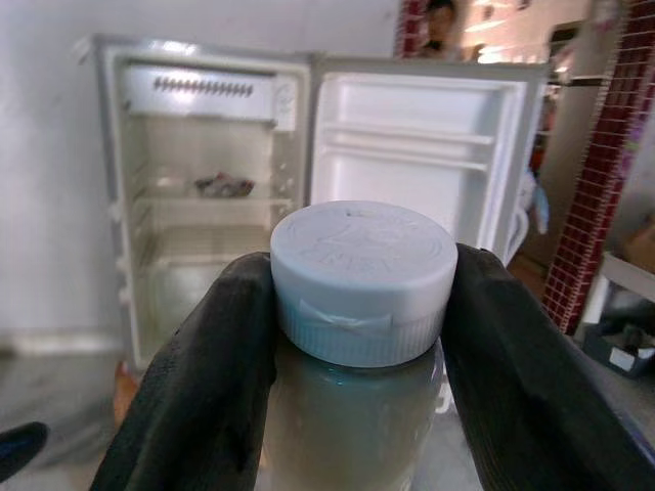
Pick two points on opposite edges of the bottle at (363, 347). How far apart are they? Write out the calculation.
Real size ≈ 3.3 cm
Edge pixels: (280, 344), (439, 350)
Apparent size = sqrt((439 - 280)^2 + (350 - 344)^2) = 159 px
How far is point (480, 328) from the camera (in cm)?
7.2
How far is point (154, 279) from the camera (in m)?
0.94
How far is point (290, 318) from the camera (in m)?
0.08
